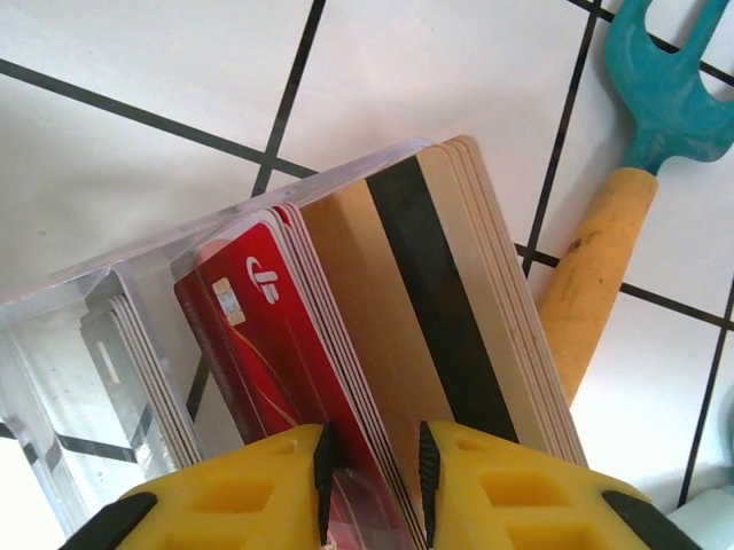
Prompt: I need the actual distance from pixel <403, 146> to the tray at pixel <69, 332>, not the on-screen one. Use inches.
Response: ~5 in

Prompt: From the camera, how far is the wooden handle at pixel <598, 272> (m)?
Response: ~0.15 m

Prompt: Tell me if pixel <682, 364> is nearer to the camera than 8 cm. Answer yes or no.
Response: no

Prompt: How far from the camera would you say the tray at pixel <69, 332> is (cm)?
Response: ~13 cm

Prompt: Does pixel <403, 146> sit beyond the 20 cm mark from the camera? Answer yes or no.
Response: no

